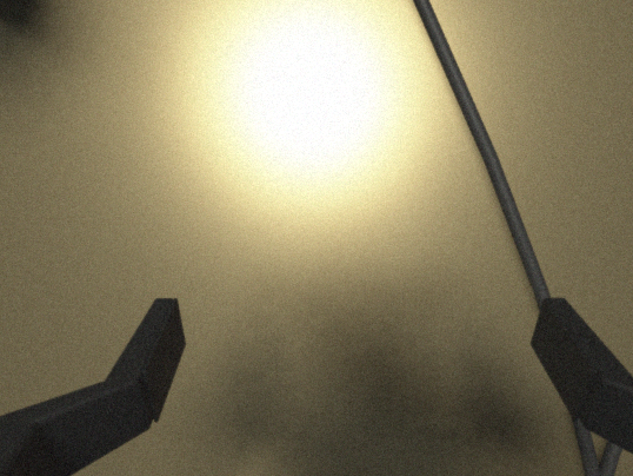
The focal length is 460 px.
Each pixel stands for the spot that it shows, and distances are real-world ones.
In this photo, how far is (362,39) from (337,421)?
15.6cm

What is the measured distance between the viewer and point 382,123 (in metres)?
0.187

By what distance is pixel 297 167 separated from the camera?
0.620ft

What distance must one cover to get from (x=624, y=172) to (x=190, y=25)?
18.5 centimetres

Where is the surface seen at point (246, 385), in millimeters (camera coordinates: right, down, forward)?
(-29, 61, 193)

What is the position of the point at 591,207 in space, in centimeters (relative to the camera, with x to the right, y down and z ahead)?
(11.0, -1.2, 18.3)

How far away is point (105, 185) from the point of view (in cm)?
19.3

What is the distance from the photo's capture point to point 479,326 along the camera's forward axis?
187 millimetres

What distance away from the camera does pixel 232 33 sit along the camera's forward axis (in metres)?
0.189

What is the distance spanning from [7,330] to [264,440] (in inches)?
4.64

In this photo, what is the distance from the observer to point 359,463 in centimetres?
19.1

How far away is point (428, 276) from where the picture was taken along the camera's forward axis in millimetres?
187

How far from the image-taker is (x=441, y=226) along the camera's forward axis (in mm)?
187

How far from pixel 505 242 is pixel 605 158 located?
0.168 feet

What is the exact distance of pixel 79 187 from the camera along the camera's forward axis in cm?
19.4

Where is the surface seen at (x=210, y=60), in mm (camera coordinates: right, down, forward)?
(-44, -73, 189)

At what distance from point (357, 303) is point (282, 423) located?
0.193 feet

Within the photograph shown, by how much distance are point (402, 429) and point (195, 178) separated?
134 mm
